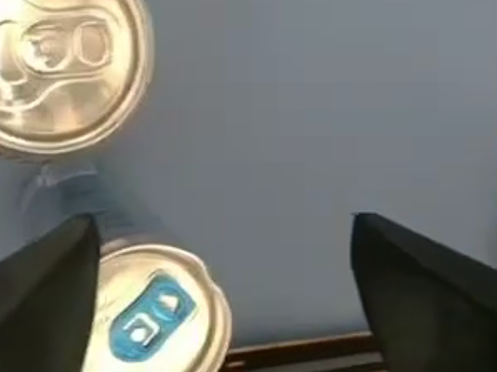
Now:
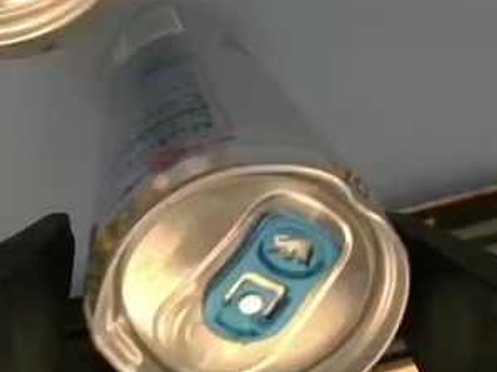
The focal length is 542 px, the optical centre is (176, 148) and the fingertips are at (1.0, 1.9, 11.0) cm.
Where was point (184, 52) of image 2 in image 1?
[96, 187]
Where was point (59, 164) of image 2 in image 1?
out of view
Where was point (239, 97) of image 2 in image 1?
[136, 213]
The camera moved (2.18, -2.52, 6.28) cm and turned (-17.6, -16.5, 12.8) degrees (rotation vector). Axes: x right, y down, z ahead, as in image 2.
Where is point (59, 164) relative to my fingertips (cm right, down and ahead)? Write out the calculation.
Match in image 1: out of view, so can't triangulate
Depth by eye ~ 19.9 cm
Right of the camera = (x - centre x) * depth / focal length = (59 - 176) * 19.9 / 542 = -4.3 cm
Down from the camera = (y - centre y) * depth / focal length = (164 - 148) * 19.9 / 542 = 0.6 cm
From the fingertips = (right, down, depth) - fingertips = (-4.3, 0.6, 19.9) - (1.0, 1.9, 11.0) = (-5.3, -1.3, 8.9) cm
Between the fingers? no
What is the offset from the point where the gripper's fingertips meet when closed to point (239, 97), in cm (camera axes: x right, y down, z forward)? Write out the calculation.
Match in image 1: (136, 213)
Lens distortion: small
With the camera's turn undone = (136, 213) rotated by (17.6, 16.5, -12.8) degrees = (291, 34)
Disparity in y = 34 - 97 = -63 px
Pixels from centre = 34 - 148 = -114 px
Depth = (focal length * move down - pixels from centre * move ahead) / disparity = (542 * (-2.52) - (-114) * 6.28) / (-63) = (-1365.84 - (-715.92)) / (-63) = -649.92 / (-63) = 10.3 cm
Right of the camera = (x - centre x) * depth / focal length = (239 - 176) * 10.3 / 542 = 1.2 cm
Down from the camera = (y - centre y) * depth / focal length = (97 - 148) * 10.3 / 542 = -1.0 cm
From the fingertips = (right, down, depth) - fingertips = (1.2, -1.0, 10.3) - (1.0, 1.9, 11.0) = (0.2, -2.9, -0.7) cm
Between the fingers? no
